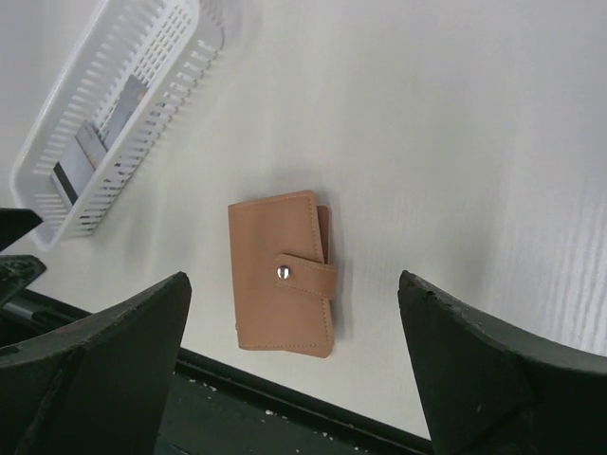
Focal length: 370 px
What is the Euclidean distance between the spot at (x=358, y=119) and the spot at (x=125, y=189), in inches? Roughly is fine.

The segment joining the spot at (x=358, y=119) and the spot at (x=125, y=189) has a length of 9 in.

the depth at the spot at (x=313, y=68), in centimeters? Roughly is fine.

The spot at (x=313, y=68) is at a depth of 26 cm.

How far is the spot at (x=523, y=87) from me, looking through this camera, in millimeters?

In camera coordinates, the spot at (x=523, y=87) has a depth of 200 mm.

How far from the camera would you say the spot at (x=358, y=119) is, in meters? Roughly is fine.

The spot at (x=358, y=119) lies at roughly 0.24 m from the camera.

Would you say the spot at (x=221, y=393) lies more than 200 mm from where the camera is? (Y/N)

Y

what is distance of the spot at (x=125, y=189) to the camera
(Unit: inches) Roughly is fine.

The camera sees the spot at (x=125, y=189) at a depth of 14 in.

